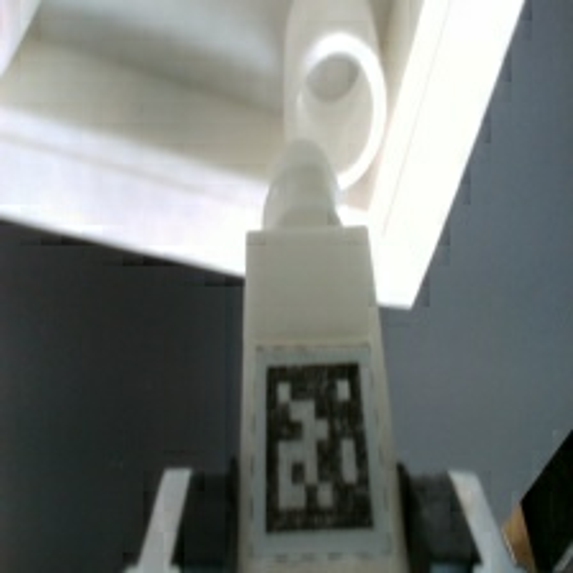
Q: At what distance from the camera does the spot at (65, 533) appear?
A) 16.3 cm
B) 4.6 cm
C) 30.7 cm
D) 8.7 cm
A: C) 30.7 cm
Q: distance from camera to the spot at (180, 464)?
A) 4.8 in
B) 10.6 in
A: B) 10.6 in
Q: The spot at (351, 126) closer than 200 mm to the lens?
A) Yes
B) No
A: A) Yes
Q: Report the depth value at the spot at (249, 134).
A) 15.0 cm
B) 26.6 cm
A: A) 15.0 cm
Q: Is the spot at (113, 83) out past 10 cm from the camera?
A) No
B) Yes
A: B) Yes
